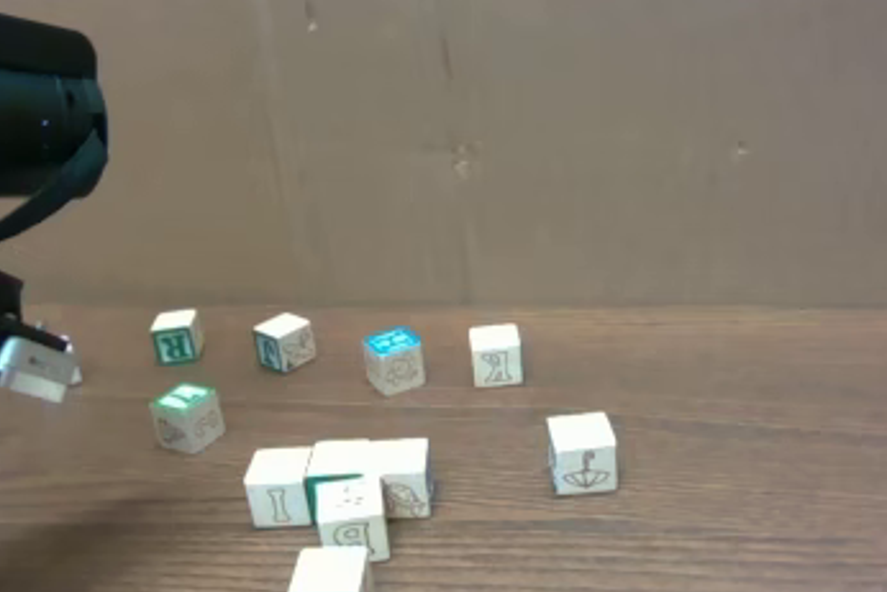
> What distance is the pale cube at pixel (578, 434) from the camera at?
I'd estimate 41.5 cm.
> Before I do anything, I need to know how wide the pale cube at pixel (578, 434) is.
Somewhere near 3.3 cm.
